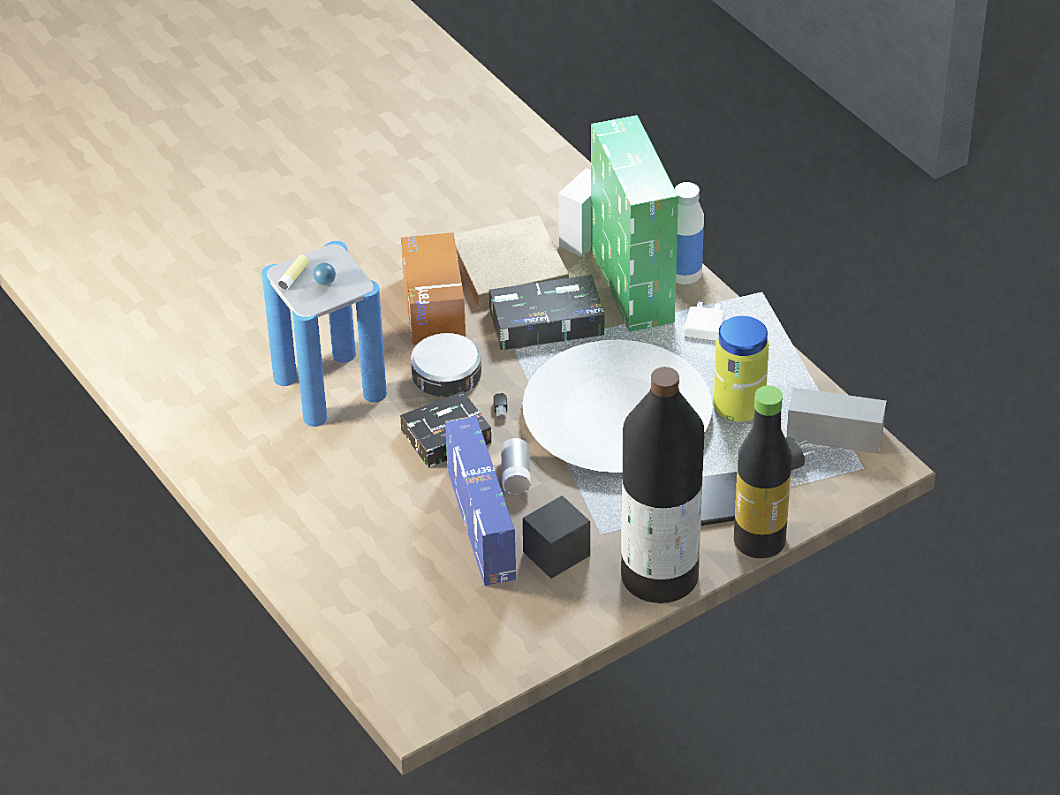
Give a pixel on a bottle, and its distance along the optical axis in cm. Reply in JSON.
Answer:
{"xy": [689, 234], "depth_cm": 342.9}

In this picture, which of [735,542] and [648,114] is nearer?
[735,542]

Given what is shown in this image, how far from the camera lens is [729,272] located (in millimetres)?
4818

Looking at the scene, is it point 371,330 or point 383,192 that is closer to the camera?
point 371,330

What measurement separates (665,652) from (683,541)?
1.18 m

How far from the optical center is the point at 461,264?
3.50 metres

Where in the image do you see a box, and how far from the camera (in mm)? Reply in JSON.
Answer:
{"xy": [507, 257], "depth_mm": 3492}

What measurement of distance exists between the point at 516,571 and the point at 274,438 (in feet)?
1.19

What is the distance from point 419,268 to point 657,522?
1.861 ft

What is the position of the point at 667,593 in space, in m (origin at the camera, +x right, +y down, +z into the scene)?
(0.154, 0.219, 3.092)

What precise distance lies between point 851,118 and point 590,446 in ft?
6.56

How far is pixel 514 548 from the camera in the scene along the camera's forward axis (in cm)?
309.4

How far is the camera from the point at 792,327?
4.71 metres

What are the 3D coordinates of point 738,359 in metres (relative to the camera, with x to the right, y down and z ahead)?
(0.243, -0.044, 3.231)

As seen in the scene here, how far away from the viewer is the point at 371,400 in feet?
10.96

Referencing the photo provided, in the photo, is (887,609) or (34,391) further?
(34,391)

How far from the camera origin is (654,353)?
3372mm

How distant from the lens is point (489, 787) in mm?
4020

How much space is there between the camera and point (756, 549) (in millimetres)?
3140
